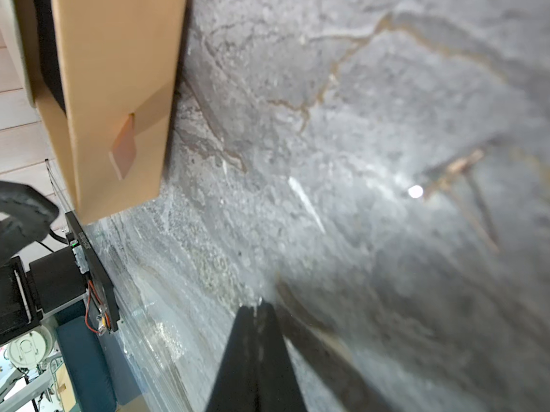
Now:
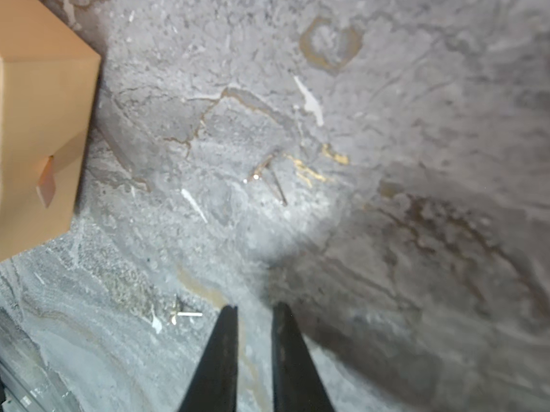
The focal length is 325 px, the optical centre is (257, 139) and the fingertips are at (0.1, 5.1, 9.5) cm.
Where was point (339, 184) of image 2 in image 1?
out of view
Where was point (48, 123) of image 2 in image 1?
[122, 71]
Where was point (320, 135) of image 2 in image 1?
out of view
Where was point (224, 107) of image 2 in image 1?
[380, 50]
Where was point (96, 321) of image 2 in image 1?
[185, 293]
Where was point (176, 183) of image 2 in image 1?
[281, 168]
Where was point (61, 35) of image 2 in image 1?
out of view
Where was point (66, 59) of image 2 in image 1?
out of view
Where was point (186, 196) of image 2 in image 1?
[295, 188]
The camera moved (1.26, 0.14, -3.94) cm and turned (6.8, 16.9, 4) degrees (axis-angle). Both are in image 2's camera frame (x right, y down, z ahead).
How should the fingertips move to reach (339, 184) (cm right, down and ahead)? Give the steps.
Match in image 1: out of view, so can't triangulate
Depth ≈ 8.2 cm
Right of the camera = (x − centre x) × depth ÷ focal length = (339 − 257) × 8.2 ÷ 325 = 2.1 cm
Down from the camera = (y − centre y) × depth ÷ focal length = (184 − 139) × 8.2 ÷ 325 = 1.1 cm
Offset = (right, down, depth) − fingertips = (2.1, 1.1, 8.2) − (0.1, 5.1, 9.5) = (2.0, -4.0, -1.3) cm
Between the fingers? no
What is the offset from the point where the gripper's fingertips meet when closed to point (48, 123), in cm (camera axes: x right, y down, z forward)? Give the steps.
Match in image 1: (122, 71)
Lens distortion: small
Without the rotation = (122, 71) rotated by (-6.8, -16.9, -4) degrees = (-11, 116)
Disparity in x = -11 − 48 = -59 px
Pixels from centre = -11 − 257 = -268 px
Depth = (focal length × move right − pixels from centre × move ahead) ÷ disparity = (325 × 1.26 − (-268) × (-3.94)) ÷ (-59) = (409.5 − 1055.92) ÷ (-59) = -646.42 ÷ (-59) = 11.0 cm
Right of the camera = (x − centre x) × depth ÷ focal length = (48 − 257) × 11.0 ÷ 325 = -7.1 cm
Down from the camera = (y − centre y) × depth ÷ focal length = (123 − 139) × 11.0 ÷ 325 = -0.5 cm
Offset = (right, down, depth) − fingertips = (-7.1, -0.5, 11.0) − (0.1, 5.1, 9.5) = (-7.2, -5.6, 1.5) cm
Between the fingers? no
